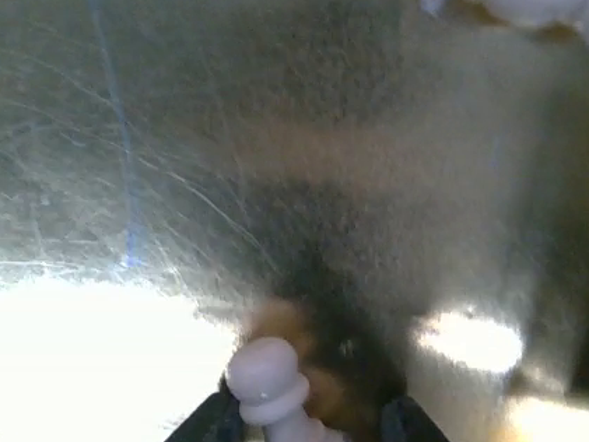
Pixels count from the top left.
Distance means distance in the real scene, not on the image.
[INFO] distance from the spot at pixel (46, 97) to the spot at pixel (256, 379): 2.1 inches.
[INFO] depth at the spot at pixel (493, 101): 3.1 inches.
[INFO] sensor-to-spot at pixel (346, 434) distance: 3.8 inches.
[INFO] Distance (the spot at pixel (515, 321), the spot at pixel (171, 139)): 2.4 inches.
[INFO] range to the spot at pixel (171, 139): 3.3 inches.
